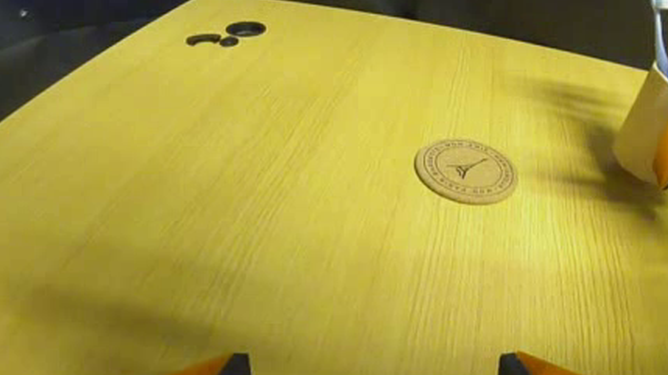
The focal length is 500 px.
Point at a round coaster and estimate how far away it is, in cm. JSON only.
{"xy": [463, 167], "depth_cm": 44.1}
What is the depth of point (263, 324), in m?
0.278
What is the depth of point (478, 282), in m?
0.326
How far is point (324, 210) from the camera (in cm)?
37.4
